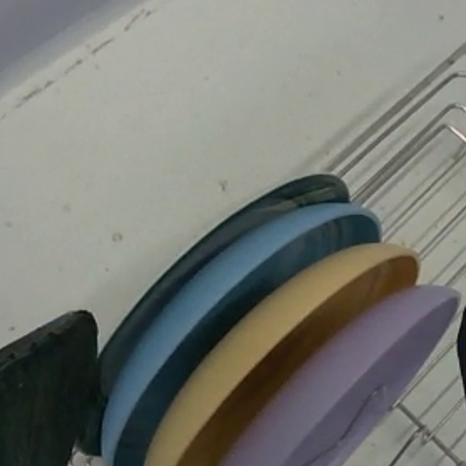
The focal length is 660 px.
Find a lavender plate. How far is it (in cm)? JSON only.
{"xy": [321, 416], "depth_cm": 26.0}
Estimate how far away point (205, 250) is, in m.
0.280
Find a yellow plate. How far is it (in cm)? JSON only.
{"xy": [280, 334], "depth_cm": 27.0}
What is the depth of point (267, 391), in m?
0.273
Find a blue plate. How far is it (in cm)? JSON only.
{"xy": [309, 233], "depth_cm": 29.8}
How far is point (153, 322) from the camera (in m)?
0.277
